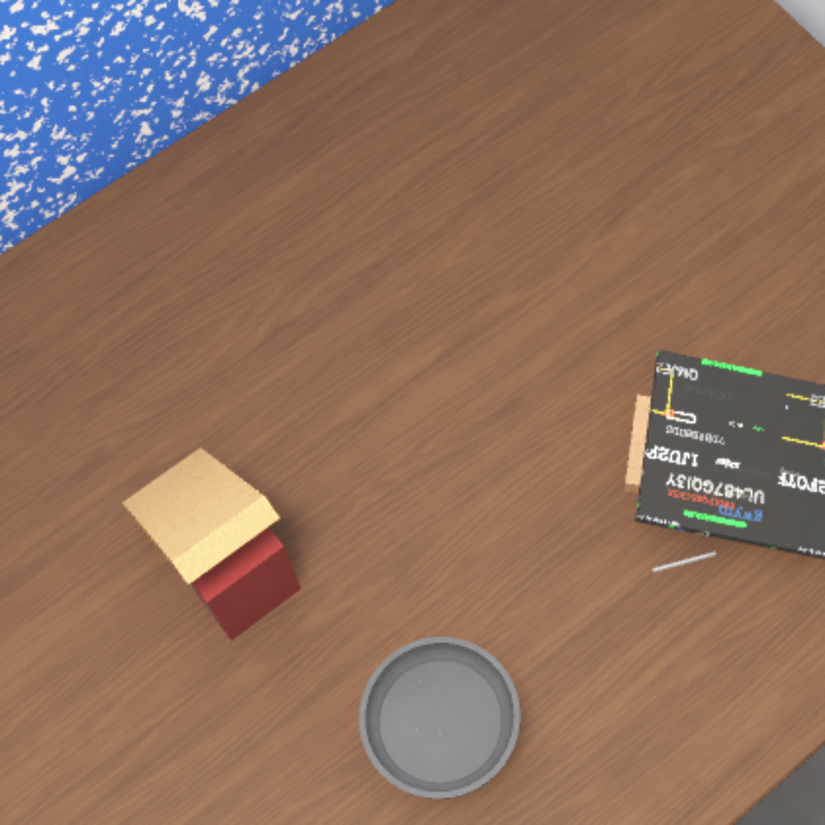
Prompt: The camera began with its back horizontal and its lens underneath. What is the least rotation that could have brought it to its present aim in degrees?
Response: 23°

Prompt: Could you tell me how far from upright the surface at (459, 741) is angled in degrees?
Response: 90°

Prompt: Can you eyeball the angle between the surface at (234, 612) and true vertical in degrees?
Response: 0°

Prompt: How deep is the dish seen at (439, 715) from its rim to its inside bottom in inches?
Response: 0.6 in

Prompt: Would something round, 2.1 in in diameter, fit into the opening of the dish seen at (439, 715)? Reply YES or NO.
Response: YES

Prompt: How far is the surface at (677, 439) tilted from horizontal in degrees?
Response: 9°

